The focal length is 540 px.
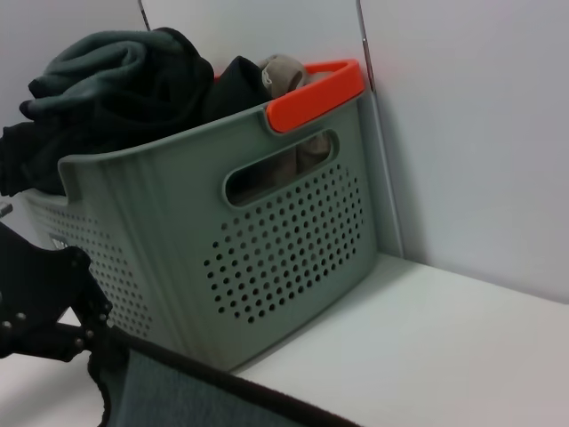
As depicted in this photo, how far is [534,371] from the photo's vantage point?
0.372 metres

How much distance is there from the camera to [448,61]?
0.415 metres

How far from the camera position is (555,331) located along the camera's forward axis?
1.333 feet

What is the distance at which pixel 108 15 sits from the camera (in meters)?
0.692

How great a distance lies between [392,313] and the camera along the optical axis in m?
0.474

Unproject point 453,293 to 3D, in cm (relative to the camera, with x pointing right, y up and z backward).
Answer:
(14.5, -7.0, -48.2)

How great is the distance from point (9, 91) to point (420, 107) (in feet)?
1.586

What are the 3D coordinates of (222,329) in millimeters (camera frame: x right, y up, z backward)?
(-55, -93, -435)

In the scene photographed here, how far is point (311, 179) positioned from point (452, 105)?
0.128 m

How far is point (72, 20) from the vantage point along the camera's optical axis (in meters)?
0.668

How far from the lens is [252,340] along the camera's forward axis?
45.5 centimetres

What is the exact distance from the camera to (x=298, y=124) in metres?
0.424

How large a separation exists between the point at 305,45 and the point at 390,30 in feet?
0.342

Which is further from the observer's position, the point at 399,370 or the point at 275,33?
the point at 275,33

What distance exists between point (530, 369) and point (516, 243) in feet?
0.358

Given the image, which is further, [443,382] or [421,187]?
[421,187]

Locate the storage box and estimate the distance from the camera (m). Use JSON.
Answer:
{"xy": [293, 231], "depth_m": 0.464}

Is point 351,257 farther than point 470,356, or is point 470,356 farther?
point 351,257
